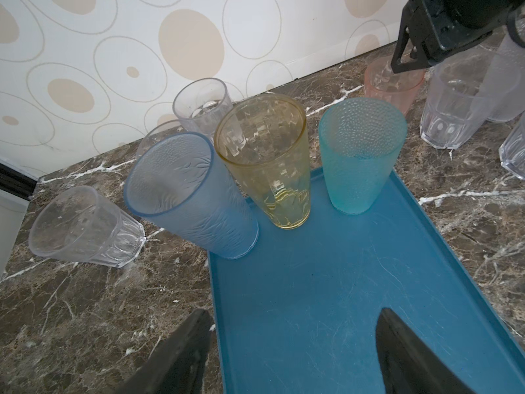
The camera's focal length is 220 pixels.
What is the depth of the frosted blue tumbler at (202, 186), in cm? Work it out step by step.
Physical size ≈ 7.5 cm
Endpoints: (178, 235), (218, 157)
Size in pixels = √((218 − 178)² + (235 − 157)²) = 88 px
Depth = focal length × physical size / size in pixels = 220 × 7.5 / 88 = 18.8 cm
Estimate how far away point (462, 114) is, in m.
0.27
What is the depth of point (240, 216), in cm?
24.0
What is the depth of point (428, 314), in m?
0.23
